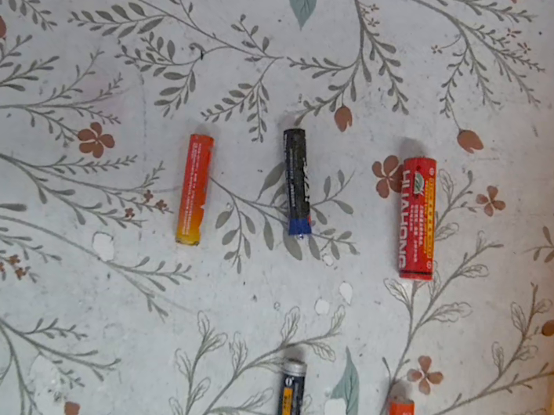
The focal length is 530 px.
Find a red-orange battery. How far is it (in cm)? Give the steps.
Position in the image: (197, 163)
Endpoints: (186, 243), (202, 136)
Size in pixels = √((202 − 186)² + (243 − 136)²) = 108 px
Real size ≈ 4.2 cm
Depth = focal length × real size / size in pixels = 530 × 4.2 / 108 = 20.6 cm
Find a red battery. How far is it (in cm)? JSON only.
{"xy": [417, 198], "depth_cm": 22.0}
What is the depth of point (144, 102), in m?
0.231
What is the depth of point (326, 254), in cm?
22.6
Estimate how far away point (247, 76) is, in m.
0.234
